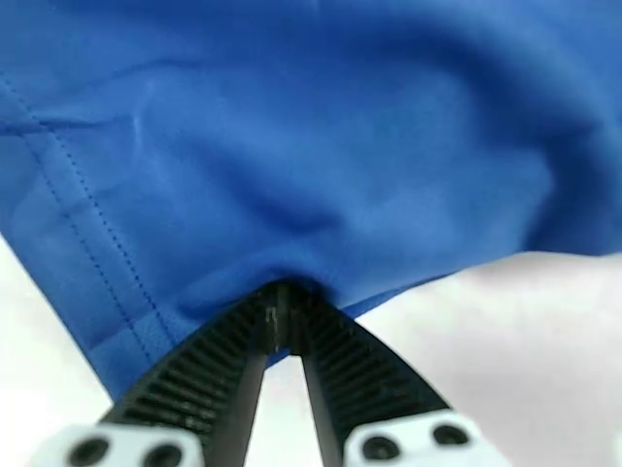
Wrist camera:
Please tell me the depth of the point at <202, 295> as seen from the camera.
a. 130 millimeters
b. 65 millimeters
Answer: a. 130 millimeters
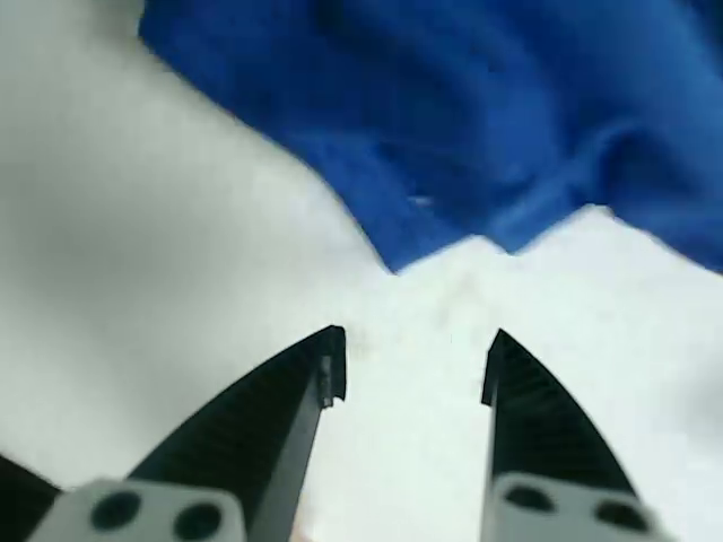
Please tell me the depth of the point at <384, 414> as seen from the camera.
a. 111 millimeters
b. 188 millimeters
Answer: b. 188 millimeters
